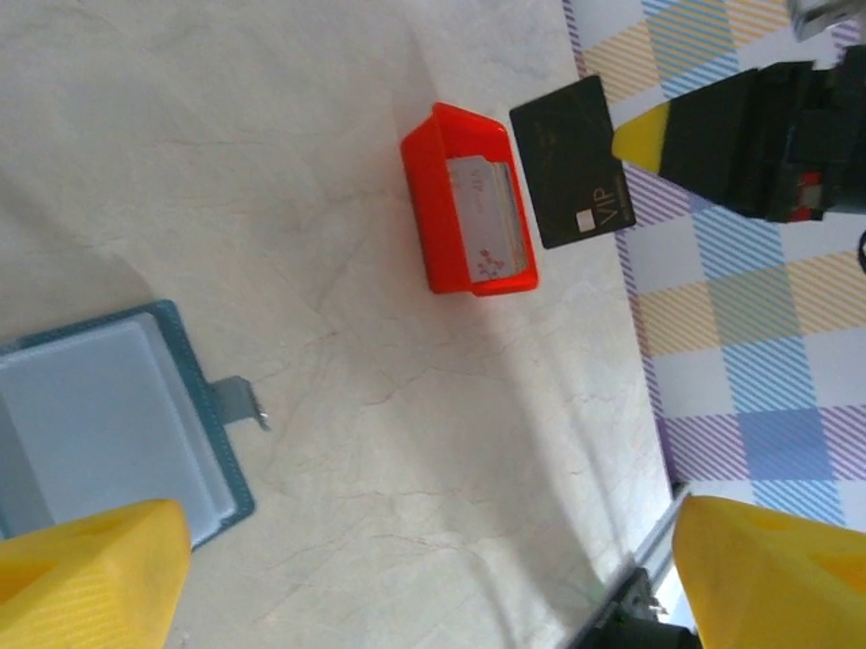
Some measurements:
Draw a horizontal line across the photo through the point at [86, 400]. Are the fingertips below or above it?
Below.
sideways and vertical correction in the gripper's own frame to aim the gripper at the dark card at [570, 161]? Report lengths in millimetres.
Right by 82 mm and up by 25 mm.
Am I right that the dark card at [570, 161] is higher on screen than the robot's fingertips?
Yes.
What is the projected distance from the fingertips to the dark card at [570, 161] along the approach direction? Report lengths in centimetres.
~24.2 cm.
